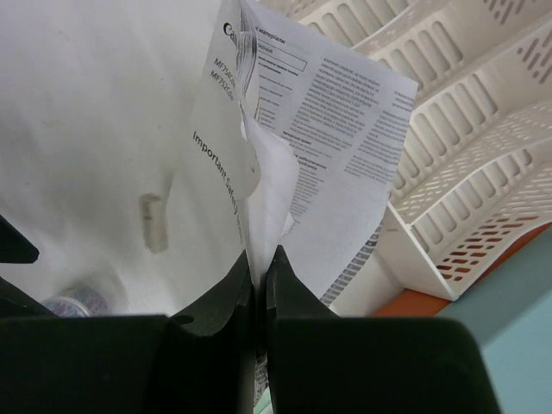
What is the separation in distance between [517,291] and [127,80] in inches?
16.43

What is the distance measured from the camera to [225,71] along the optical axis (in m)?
0.189

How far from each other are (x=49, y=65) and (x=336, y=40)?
31.0cm

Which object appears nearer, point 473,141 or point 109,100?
point 109,100

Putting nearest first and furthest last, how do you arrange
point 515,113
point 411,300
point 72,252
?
point 72,252, point 411,300, point 515,113

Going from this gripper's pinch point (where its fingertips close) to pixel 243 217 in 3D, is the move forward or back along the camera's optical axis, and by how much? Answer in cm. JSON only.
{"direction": "back", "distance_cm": 3.4}

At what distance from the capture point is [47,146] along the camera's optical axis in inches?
13.30

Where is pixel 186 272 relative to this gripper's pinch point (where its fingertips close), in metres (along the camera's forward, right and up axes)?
(0.204, -0.089, -0.046)

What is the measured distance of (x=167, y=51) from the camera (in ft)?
1.198

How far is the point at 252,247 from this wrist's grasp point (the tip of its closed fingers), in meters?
0.036

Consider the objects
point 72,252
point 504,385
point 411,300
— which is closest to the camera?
point 504,385

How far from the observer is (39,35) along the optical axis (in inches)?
13.51

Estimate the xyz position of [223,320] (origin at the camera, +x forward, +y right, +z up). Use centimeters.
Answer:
(7.2, -1.1, -2.3)

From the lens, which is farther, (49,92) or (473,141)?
(473,141)

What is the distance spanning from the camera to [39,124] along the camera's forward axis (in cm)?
33.8

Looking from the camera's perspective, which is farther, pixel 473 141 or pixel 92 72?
pixel 473 141

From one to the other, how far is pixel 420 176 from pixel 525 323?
0.628 feet

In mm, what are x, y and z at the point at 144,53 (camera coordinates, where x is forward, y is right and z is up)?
(361, -142, 167)

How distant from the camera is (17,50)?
33.9cm

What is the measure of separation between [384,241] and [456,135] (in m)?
0.171

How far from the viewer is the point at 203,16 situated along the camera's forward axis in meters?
0.375

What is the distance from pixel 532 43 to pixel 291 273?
0.416 metres

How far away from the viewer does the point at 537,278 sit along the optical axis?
0.280 m

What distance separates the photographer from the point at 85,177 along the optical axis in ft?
1.122

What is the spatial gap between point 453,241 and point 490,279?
9.1cm

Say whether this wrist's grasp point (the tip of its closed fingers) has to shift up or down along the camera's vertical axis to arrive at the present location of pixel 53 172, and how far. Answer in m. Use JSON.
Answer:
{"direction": "up", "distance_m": 0.056}

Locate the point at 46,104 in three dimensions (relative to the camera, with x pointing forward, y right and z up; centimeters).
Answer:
(34.0, -23.4, 10.6)
